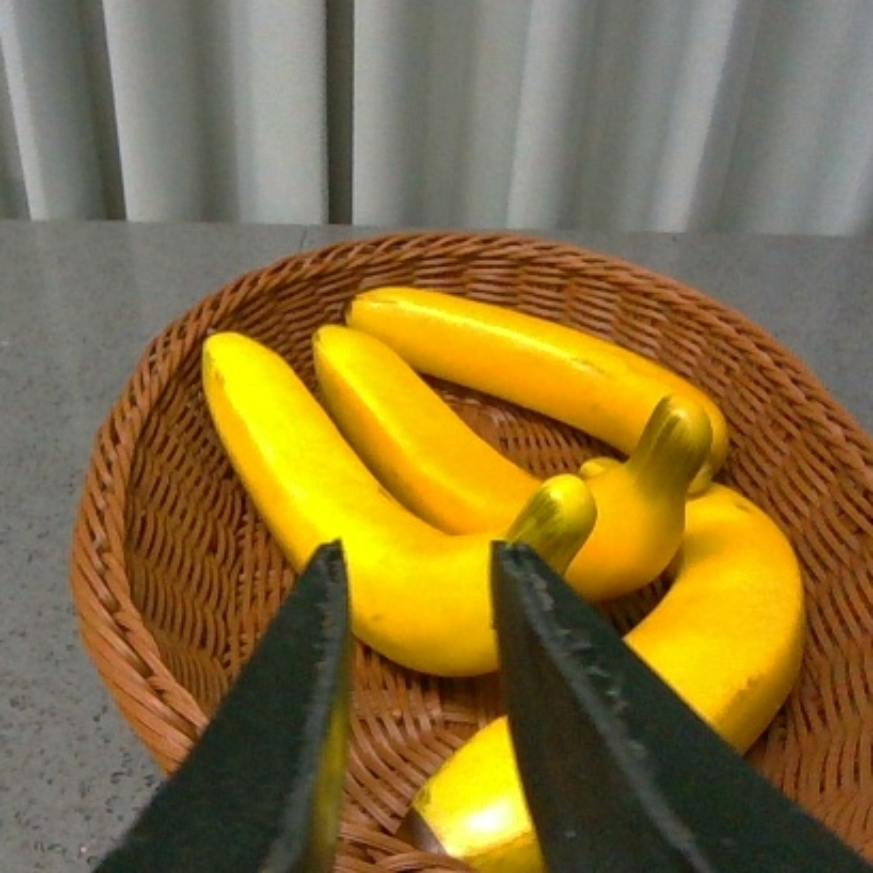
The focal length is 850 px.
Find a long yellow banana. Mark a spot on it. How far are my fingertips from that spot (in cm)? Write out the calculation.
Where the fingertips would meet: pixel (387, 562), depth ≈ 10.0 cm
Long yellow banana: pixel (573, 376), depth ≈ 35.6 cm
Forward = object depth − fingertip depth = 35.6 − 10.0 = 25.6 cm
Right of the fingertips ≈ 9.8 cm
Down from the fingertips ≈ -2.0 cm
Distance = √(forward² + right² + down²) = √(25.6² + 9.8² + (-2.0)²) = 27.5 cm
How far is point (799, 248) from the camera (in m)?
0.591
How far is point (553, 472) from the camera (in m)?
0.355
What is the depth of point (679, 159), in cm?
59.2
